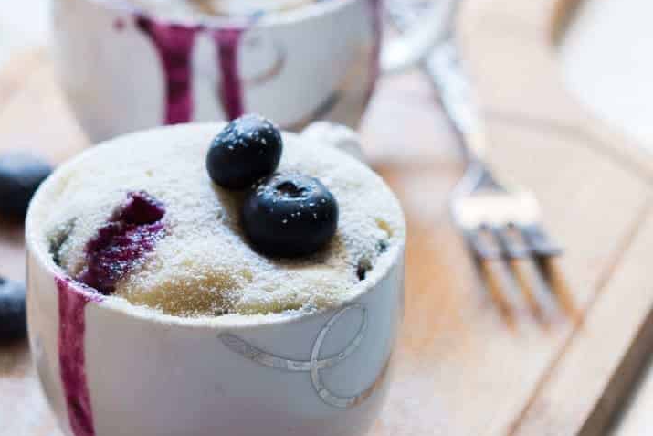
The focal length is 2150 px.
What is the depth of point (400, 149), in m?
0.538
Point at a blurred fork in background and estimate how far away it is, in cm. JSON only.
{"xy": [479, 189], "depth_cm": 51.3}
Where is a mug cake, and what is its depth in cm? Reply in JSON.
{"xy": [215, 307], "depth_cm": 38.3}
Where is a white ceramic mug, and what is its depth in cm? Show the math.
Location: (209, 382)
Endpoints: (35, 362), (380, 404)
Size in the image = sqrt((380 - 35)^2 + (404 - 362)^2) = 348 px
True size ≈ 6.3 cm
Depth = focal length * true size / size in the image = 2150 * 6.3 / 348 = 38.9 cm
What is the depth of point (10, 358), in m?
0.456
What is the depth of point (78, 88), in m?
0.505
